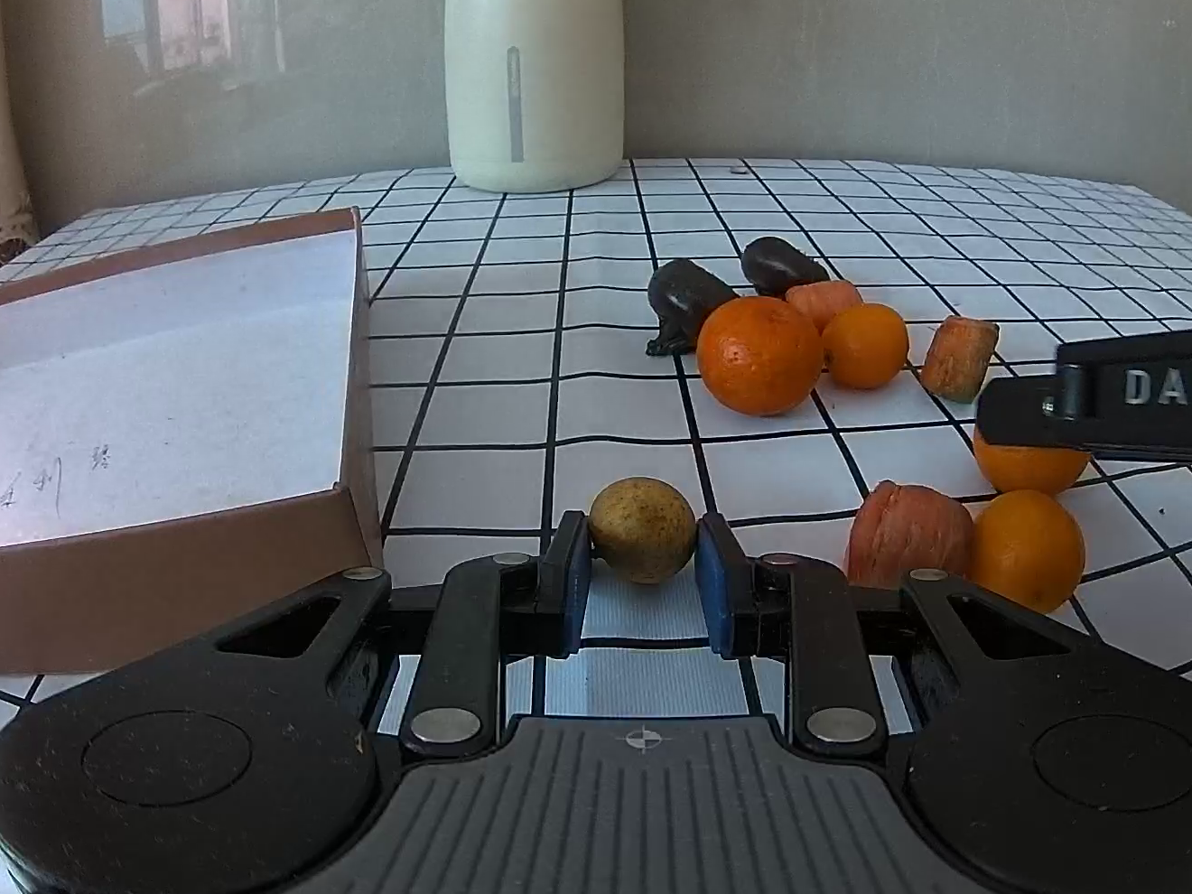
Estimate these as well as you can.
Gust hitting the open brown box at [149, 377] on its outward-facing side: would it move right or left in the photo?
=> right
First claim: the small yellow-brown round fruit at [643, 528] is nearer the camera than the cream thermos jug at [537, 25]. Second claim: the cream thermos jug at [537, 25] is nearer the camera than the small yellow-brown round fruit at [643, 528]. Which is false, the second claim or the first claim?
=> the second claim
If the cream thermos jug at [537, 25] were picked up and set down right beside the small yellow-brown round fruit at [643, 528], would it have moved mostly toward the camera or away from the camera?
=> toward the camera
